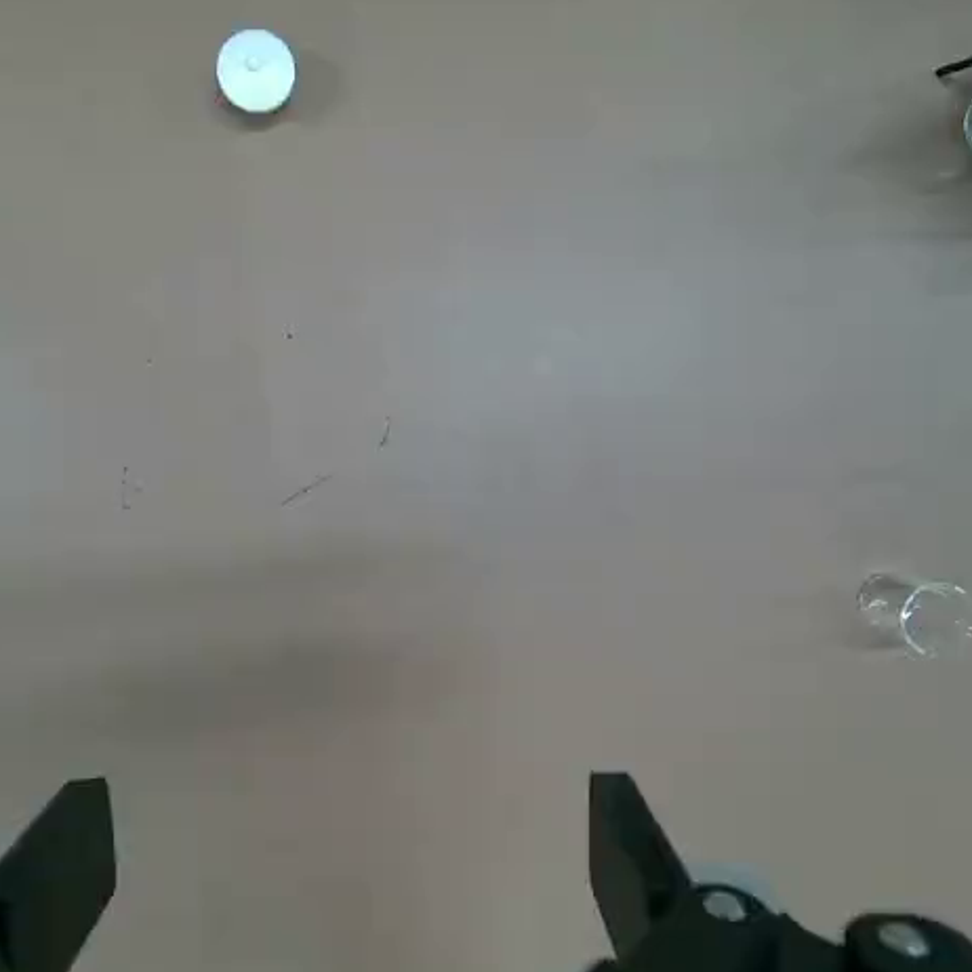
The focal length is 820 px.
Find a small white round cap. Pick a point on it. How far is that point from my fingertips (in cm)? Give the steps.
Where the fingertips would meet: at (358, 781), depth ≈ 15.6 cm
Small white round cap: at (257, 70), depth ≈ 54.1 cm
Forward = object depth - fingertip depth = 54.1 - 15.6 = 38.5 cm
Right of the fingertips ≈ -8.8 cm
Down from the fingertips ≈ -33.9 cm
Distance = √(forward² + right² + down²) = √(38.5² + (-8.8)² + (-33.9)²) = 52.0 cm
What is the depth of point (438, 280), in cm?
58.5
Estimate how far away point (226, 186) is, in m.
0.582
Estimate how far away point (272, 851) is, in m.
0.622
